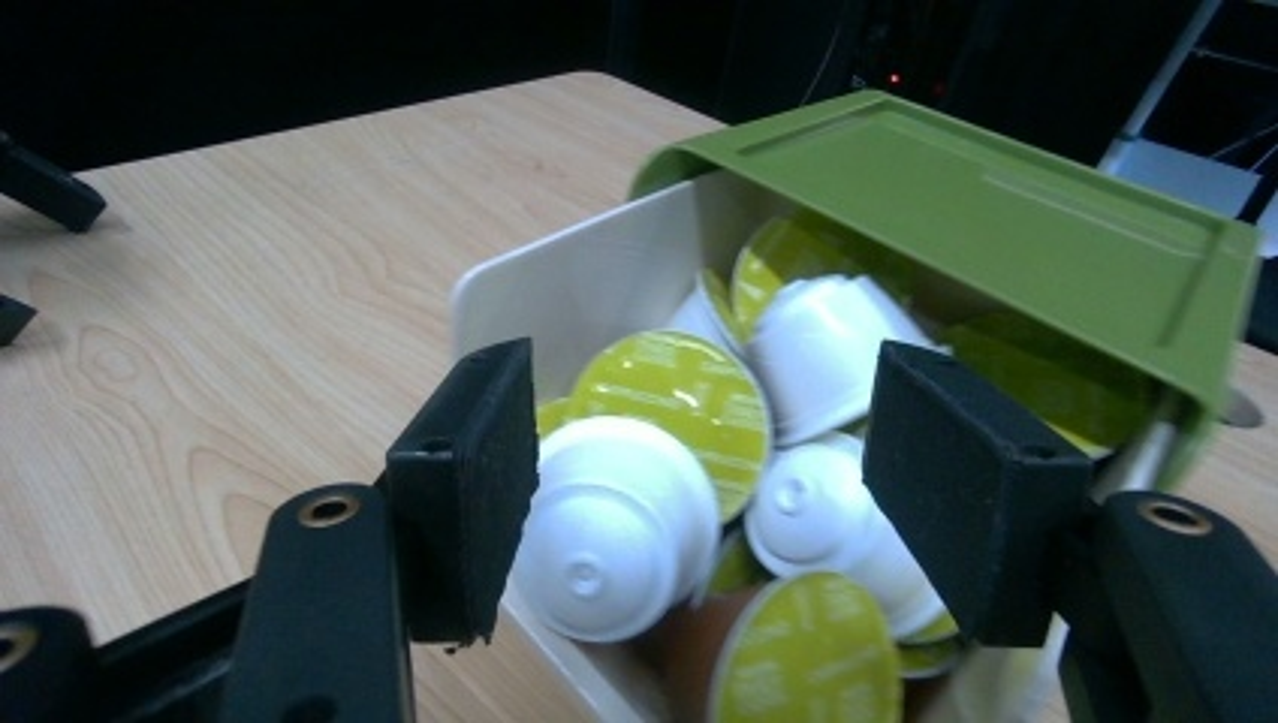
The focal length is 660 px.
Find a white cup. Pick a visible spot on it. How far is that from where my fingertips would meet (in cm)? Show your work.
Where the fingertips would meet: at (689, 399), depth: about 11.2 cm
White cup: at (613, 558), depth: about 13.6 cm
Forward = object depth - fingertip depth = 13.6 - 11.2 = 2.4 cm
Right of the fingertips: about -1.4 cm
Down from the fingertips: about 3.5 cm
Total distance = sqrt(forward^2 + right^2 + down^2) = sqrt(2.4^2 + (-1.4)^2 + 3.5^2) = 4.5 cm
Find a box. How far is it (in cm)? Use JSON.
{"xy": [1017, 233], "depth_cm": 18.0}
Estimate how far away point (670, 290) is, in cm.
21.6
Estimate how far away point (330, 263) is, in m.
0.342
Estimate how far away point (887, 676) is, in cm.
14.1
